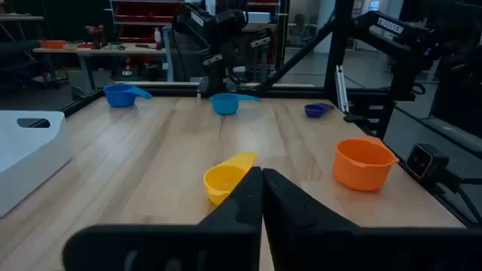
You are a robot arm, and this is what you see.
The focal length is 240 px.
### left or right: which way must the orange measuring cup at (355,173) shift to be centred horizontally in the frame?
left

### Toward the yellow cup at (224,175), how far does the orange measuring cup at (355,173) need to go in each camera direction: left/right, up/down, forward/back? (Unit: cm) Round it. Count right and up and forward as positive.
[-19, 0, 1]

